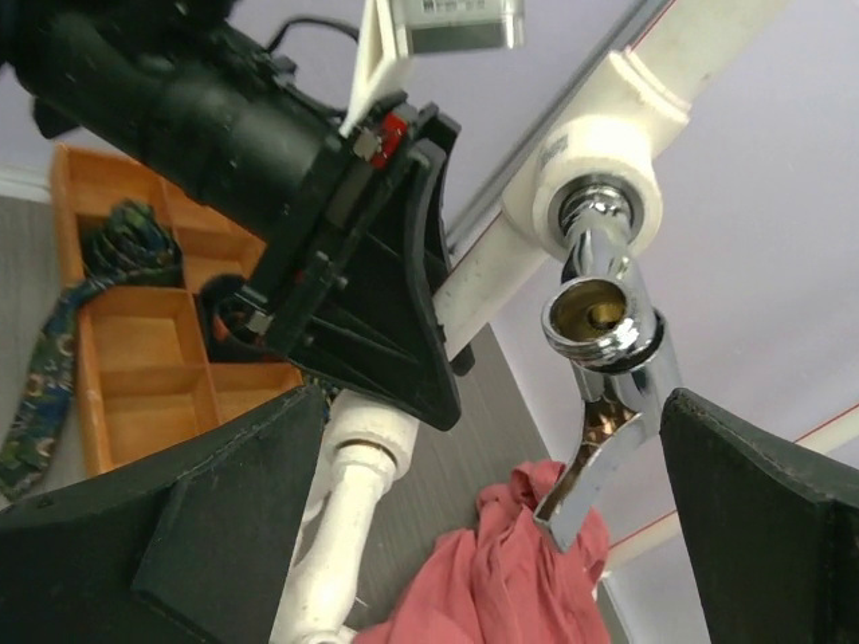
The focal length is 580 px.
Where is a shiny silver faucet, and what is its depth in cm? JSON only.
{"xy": [603, 322], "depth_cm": 13.5}
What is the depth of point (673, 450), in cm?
13.8
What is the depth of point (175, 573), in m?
0.083
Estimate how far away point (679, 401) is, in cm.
13.5
